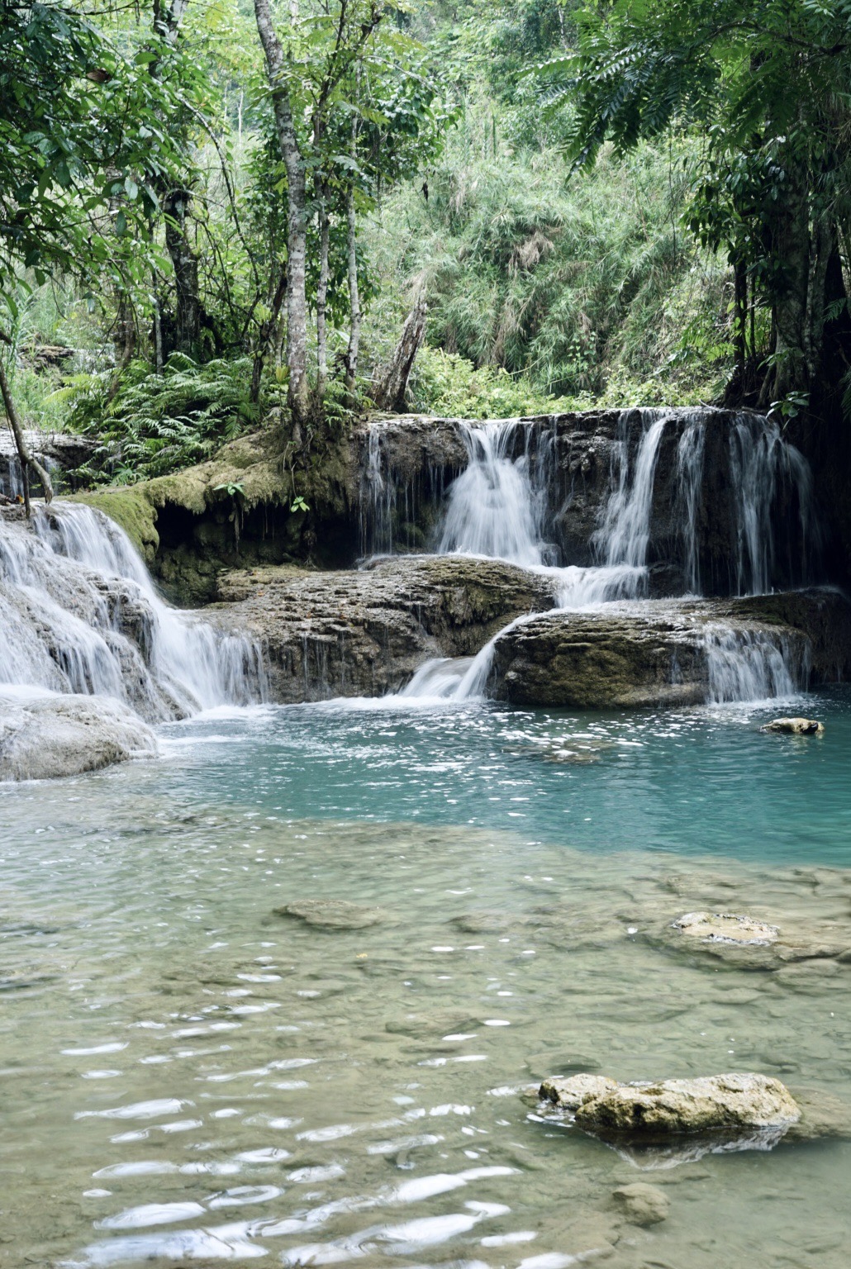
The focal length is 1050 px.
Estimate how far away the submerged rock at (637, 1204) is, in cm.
216.0
